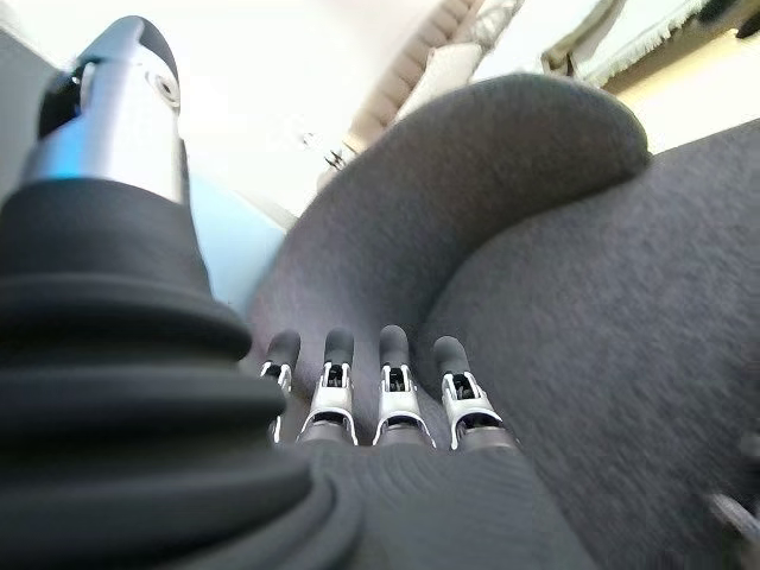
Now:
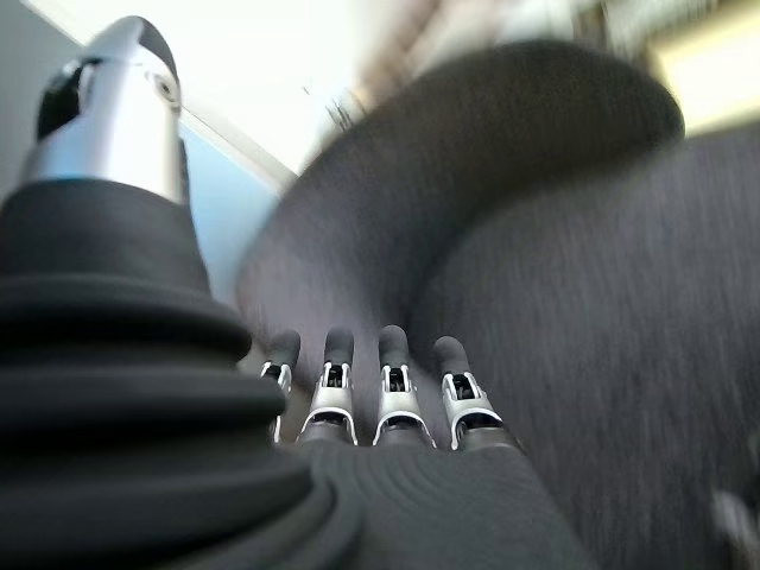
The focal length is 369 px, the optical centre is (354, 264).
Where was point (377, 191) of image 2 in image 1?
[378, 223]
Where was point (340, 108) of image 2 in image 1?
[335, 156]
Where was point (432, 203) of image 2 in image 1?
[431, 232]
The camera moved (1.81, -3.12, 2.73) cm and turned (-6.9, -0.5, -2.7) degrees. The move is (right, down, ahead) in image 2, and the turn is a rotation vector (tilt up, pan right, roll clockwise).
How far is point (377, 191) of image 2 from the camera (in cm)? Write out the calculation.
In image 1: (378, 223)
Lens distortion: small
With the camera's turn undone = (378, 223) rotated by (6.9, 0.5, 2.7) degrees = (385, 178)
Disparity in y = 178 - 191 = -13 px
Pixels from centre = 178 - 264 = -86 px
Depth = (focal length * move down - pixels from centre * move ahead) / disparity = (369 * (-3.12) - (-86) * 2.73) / (-13) = (-1151.28 - (-234.78)) / (-13) = -916.5 / (-13) = 70.5 cm
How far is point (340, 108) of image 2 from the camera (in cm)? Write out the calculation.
In image 1: (335, 156)
Lens distortion: small
With the camera's turn undone = (335, 156) rotated by (6.9, 0.5, 2.7) degrees = (344, 105)
Disparity in x = 344 - 340 = 4 px, too small to triangulate
Estimated depth ≈ 175.3 cm
